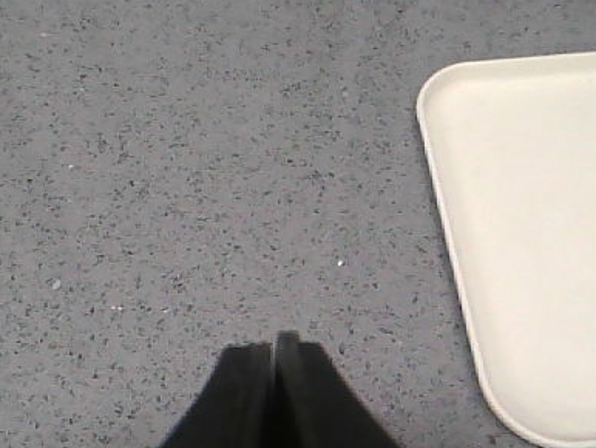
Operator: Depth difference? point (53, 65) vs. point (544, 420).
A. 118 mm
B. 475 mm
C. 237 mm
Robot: A
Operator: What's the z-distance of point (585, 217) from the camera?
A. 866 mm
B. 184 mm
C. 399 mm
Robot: C
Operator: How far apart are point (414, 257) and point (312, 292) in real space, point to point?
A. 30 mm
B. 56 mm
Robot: B
